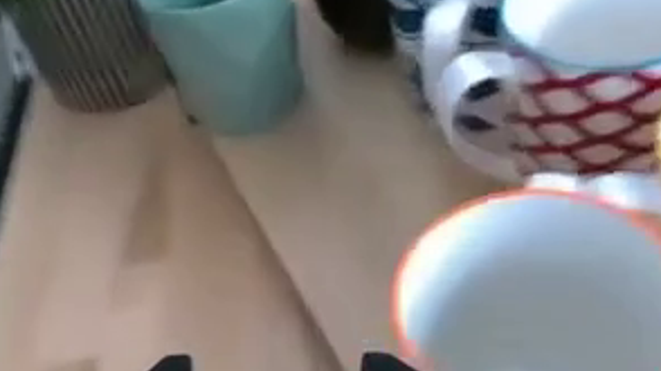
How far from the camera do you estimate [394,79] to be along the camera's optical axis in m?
0.473

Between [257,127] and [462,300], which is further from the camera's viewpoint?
[257,127]

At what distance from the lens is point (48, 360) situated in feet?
1.368

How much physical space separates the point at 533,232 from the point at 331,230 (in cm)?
16.6

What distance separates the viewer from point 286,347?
403 millimetres

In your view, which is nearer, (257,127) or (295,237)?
(295,237)

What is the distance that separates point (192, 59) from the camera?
0.413m

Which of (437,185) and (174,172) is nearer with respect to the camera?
(437,185)

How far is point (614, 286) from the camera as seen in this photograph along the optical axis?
0.744ft

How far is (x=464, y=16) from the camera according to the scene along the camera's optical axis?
349 mm

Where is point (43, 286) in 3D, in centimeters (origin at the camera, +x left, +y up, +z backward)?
(19.0, -6.6, -46.0)

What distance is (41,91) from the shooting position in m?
0.618

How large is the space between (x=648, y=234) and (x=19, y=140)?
490 mm

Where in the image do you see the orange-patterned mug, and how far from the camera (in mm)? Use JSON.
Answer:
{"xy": [549, 313], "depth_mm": 226}

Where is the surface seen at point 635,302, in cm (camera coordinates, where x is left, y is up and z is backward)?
(-8.5, -3.4, -22.2)

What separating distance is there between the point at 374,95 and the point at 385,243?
0.384ft

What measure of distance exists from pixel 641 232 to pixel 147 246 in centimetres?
31.7

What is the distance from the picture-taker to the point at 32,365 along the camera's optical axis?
41.7 cm
